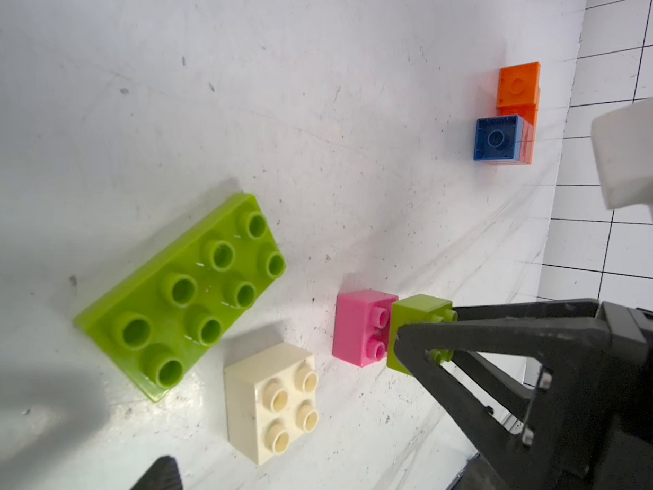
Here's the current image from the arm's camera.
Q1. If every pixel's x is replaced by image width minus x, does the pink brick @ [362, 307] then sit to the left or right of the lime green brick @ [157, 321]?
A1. left

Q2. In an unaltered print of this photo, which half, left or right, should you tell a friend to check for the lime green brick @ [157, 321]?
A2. left

